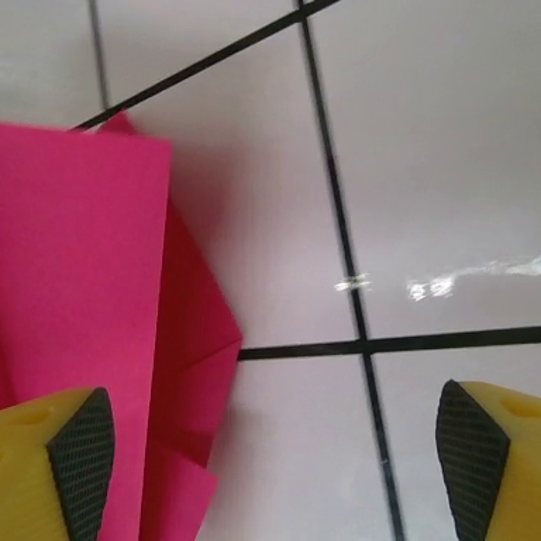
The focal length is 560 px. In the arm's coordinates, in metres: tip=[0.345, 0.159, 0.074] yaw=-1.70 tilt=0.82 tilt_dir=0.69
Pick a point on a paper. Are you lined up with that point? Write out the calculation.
Paper: pixel (27, 258)
Where the gripper would land, going straight down: (431, 350)
Offset right in the image ≈ -0.098 m
Offset up in the image ≈ 0.026 m
Image right, in the arm's axes = (cos(yaw), sin(yaw)) = (cos(-1.70), sin(-1.70)) = (-0.129, -0.992)
Image up, in the arm's axes = (-sin(yaw), cos(yaw)) = (0.992, -0.129)
Move = offset right * image right + offset up * image up = -0.098 * (-0.129, -0.992) + 0.026 * (0.992, -0.129) = (0.038, 0.094) m
Goal = tip + move = (0.345, 0.159) + (0.038, 0.094) = (0.383, 0.253) m
Length of the move = sqrt(0.038^2 + 0.094^2) = 0.101 m
Lined up (within 0.02 m)? 0.101 >= 0.02, so no
